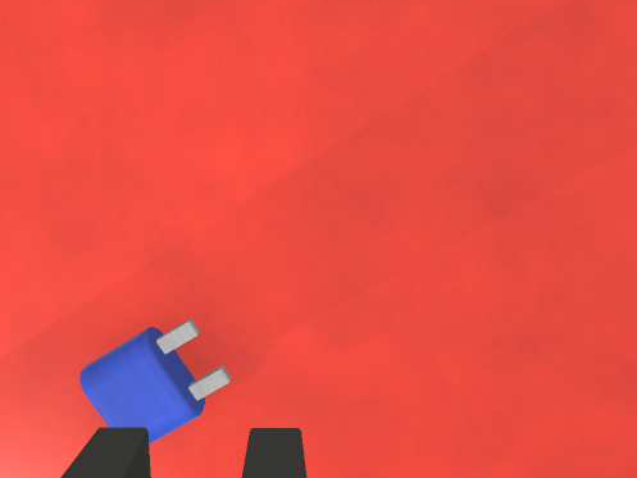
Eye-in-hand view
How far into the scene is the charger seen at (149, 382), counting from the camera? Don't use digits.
Twenty-six centimetres.

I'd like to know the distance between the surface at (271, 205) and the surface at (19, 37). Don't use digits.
Eleven centimetres.

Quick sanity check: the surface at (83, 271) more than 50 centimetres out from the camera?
No.

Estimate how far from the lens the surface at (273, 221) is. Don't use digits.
Twenty-six centimetres.

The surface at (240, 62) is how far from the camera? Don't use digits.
Twenty-five centimetres.

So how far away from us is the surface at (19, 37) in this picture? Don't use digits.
Twenty-five centimetres.

